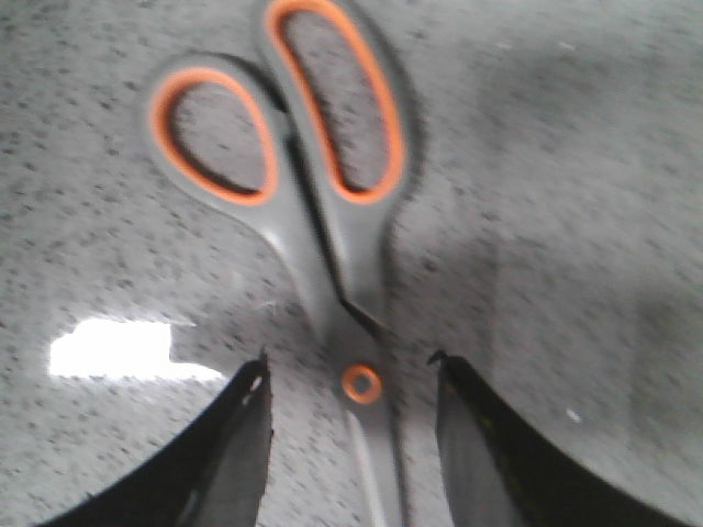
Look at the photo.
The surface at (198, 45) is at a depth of 6.6 inches.
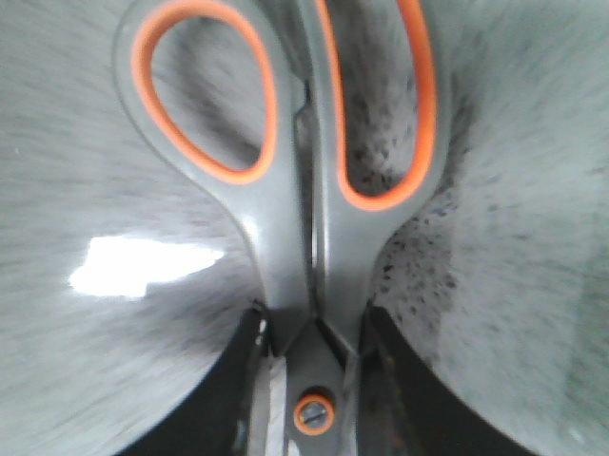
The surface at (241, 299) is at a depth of 6.0 inches.
